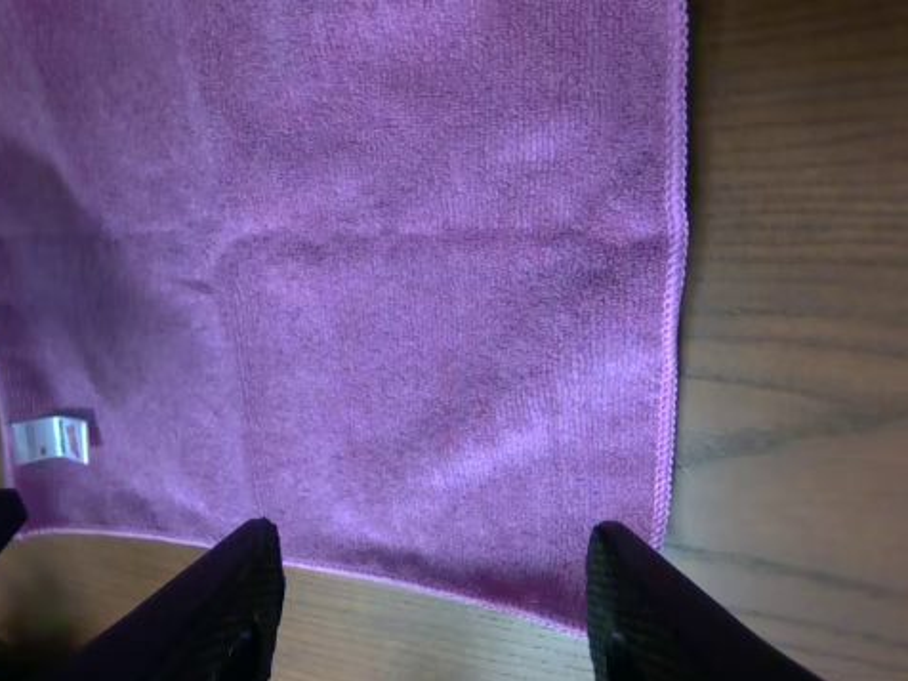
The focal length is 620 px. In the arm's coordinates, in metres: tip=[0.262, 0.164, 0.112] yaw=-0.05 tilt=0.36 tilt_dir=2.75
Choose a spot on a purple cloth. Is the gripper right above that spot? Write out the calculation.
Purple cloth: pixel (313, 208)
Where the gripper would land: (554, 339)
Offset right in the picture: about -0.089 m
Offset up in the picture: about 0.040 m
Picture right, in the arm's axes = (cos(yaw), sin(yaw)) = (cos(-0.05), sin(-0.05)) = (0.999, -0.050)
Picture up, in the arm's axes = (-sin(yaw), cos(yaw)) = (0.050, 0.999)
Move = offset right * picture right + offset up * picture up = -0.089 * (0.999, -0.050) + 0.040 * (0.050, 0.999) = (-0.087, 0.044) m
Goal = tip + move = (0.262, 0.164) + (-0.087, 0.044) = (0.175, 0.208) m
Distance to move = sqrt((-0.087)^2 + 0.044^2) = 0.097 m
Lined up (within 0.02 m)? 0.097 >= 0.02, so no
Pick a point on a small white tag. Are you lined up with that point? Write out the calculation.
Small white tag: pixel (50, 437)
Where the gripper would land: (554, 339)
Offset right in the picture: about -0.240 m
Offset up in the picture: about -0.077 m
Picture right, in the arm's axes = (cos(yaw), sin(yaw)) = (cos(-0.05), sin(-0.05)) = (0.999, -0.050)
Picture up, in the arm's axes = (-sin(yaw), cos(yaw)) = (0.050, 0.999)
Move = offset right * picture right + offset up * picture up = -0.240 * (0.999, -0.050) + (-0.077) * (0.050, 0.999) = (-0.244, -0.065) m
Goal = tip + move = (0.262, 0.164) + (-0.244, -0.065) = (0.018, 0.099) m
Distance to move = sqrt((-0.244)^2 + (-0.065)^2) = 0.253 m
Lined up (within 0.02 m)? 0.253 >= 0.02, so no
